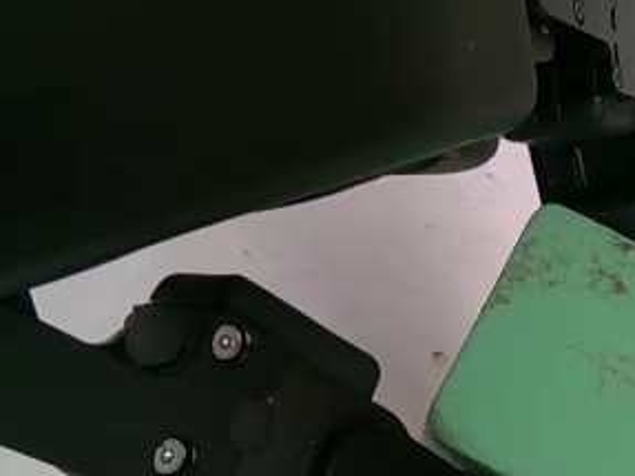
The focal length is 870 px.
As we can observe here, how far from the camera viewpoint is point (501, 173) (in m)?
0.30

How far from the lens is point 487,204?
11.78 inches

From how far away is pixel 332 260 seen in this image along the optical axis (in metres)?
0.29

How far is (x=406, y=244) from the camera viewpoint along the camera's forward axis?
291 millimetres

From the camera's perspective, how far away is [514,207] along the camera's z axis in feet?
0.98

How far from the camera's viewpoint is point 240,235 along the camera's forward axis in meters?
0.29
